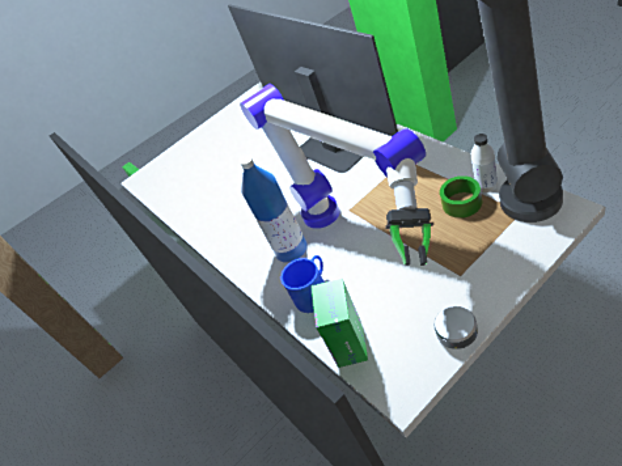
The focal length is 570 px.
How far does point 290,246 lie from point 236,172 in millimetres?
462

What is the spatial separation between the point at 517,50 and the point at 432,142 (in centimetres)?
58.4

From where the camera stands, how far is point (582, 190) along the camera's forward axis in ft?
7.442

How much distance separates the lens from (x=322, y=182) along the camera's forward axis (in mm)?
1429

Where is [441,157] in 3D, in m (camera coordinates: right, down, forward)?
(0.354, -0.204, 1.534)

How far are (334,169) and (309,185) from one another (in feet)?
0.731

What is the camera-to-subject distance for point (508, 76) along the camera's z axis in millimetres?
1052

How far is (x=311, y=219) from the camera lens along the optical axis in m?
1.479

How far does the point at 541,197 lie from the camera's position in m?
1.250

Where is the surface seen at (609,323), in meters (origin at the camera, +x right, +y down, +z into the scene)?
(0.981, 0.298, 1.870)

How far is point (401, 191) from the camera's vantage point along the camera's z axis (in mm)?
1164

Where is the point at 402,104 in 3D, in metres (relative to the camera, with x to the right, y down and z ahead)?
(0.431, -0.607, 2.663)

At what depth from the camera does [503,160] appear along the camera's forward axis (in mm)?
1269

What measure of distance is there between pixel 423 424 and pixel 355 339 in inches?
33.81

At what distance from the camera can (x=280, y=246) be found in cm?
140.8

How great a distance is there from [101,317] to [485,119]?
2018mm

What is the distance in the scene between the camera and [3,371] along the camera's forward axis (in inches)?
102.21
